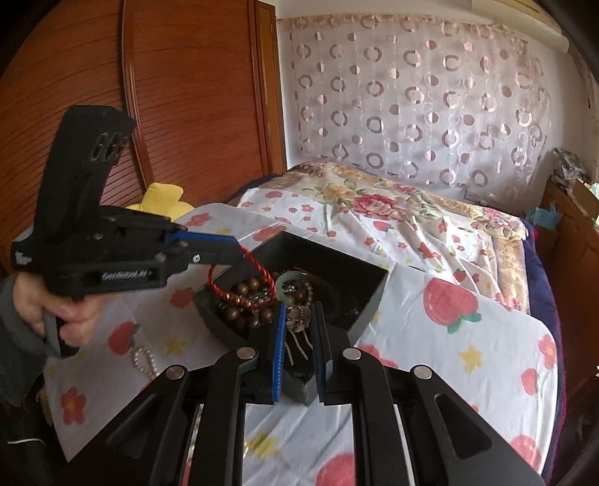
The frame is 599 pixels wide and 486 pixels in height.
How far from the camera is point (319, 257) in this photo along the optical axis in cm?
23.8

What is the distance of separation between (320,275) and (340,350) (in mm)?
165

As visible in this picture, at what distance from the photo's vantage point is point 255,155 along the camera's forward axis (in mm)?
1191

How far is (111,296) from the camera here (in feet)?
0.853

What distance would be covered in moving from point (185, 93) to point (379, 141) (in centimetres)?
154.6

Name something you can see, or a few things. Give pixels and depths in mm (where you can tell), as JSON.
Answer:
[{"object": "small metal hairpin-type ornament", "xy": [298, 318]}, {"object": "flowery tablecloth", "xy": [487, 355]}, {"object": "pale green jade bangle", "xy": [288, 288]}, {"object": "red cord bracelet", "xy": [240, 284]}, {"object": "pearl necklace", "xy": [144, 361]}, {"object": "brown wooden beads", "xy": [243, 303], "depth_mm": 200}]

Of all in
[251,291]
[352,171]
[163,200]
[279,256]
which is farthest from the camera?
[352,171]

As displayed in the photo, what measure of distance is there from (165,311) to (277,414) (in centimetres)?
18.0

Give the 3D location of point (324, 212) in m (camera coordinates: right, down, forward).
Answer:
(0.107, -0.164, 0.945)

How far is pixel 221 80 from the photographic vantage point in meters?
0.812

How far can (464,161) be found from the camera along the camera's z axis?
1372 millimetres

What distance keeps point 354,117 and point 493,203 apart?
54.26 inches

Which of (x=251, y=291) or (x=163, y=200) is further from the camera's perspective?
(x=163, y=200)

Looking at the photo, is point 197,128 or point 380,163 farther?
point 380,163

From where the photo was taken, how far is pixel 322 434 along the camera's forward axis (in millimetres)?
136

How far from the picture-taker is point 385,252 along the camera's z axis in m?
0.703

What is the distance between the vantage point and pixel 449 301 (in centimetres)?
22.5

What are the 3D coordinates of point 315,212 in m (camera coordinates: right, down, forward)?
(0.072, -0.168, 0.952)
